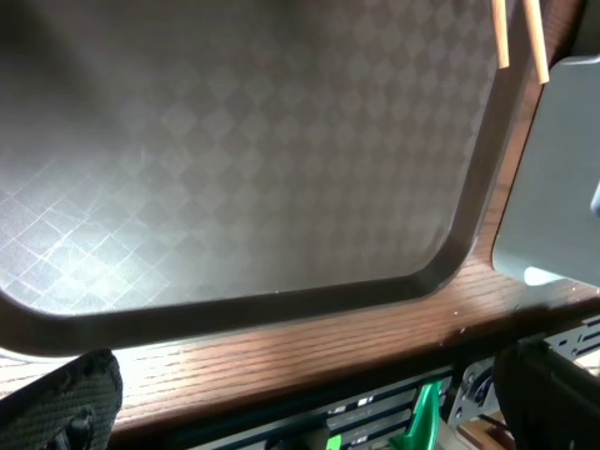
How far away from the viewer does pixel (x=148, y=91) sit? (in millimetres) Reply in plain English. Looking through the camera, pixel (x=148, y=91) is about 165 mm away.
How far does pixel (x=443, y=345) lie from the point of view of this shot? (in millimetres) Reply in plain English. The distance between the lens and pixel (x=443, y=345) is 351 mm.
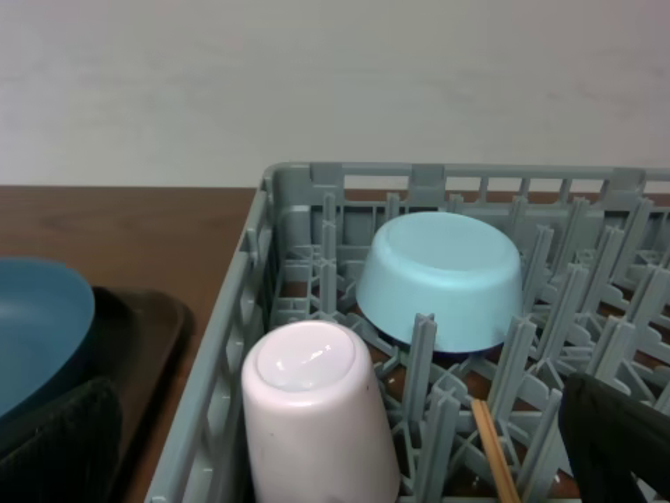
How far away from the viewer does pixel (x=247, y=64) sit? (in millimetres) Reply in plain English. Looking through the camera, pixel (x=247, y=64) is about 534 mm away.
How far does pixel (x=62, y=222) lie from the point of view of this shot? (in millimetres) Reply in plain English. The distance between the lens and pixel (x=62, y=222) is 521 mm.
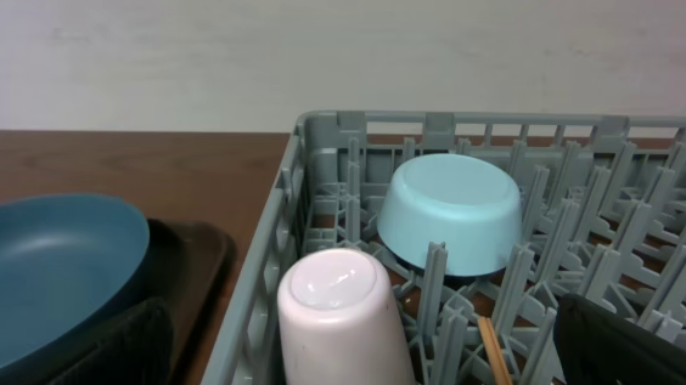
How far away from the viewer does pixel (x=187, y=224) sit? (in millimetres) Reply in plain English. Looking through the camera, pixel (x=187, y=224) is about 406 mm away.
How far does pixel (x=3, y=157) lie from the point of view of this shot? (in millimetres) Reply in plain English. The distance between the lens and pixel (x=3, y=157) is 548 mm.
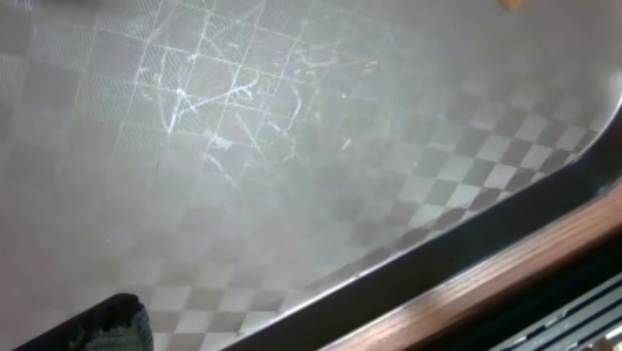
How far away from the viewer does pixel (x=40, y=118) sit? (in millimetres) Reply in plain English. Looking through the camera, pixel (x=40, y=118) is about 151 mm away.
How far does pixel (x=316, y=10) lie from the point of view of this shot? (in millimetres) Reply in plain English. The distance between the lens and pixel (x=316, y=10) is 151 mm.
